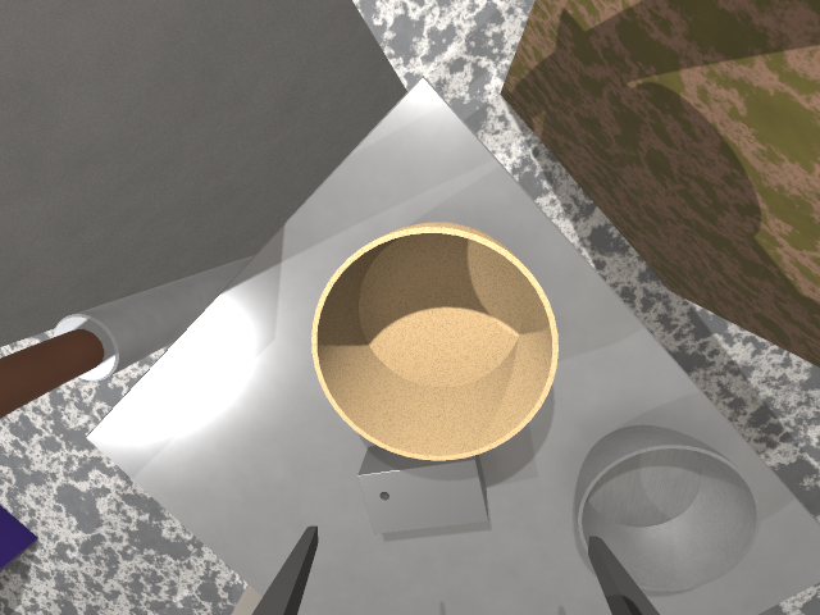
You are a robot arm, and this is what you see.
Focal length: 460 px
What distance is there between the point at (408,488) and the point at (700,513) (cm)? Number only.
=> 34.5
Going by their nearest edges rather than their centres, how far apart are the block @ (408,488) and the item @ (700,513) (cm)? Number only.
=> 9.6
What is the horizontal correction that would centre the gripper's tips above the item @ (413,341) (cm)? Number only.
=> 3.0
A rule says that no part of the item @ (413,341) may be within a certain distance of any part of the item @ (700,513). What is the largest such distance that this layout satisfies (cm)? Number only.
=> 12.1
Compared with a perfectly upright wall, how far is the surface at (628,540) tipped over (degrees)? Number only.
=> 21
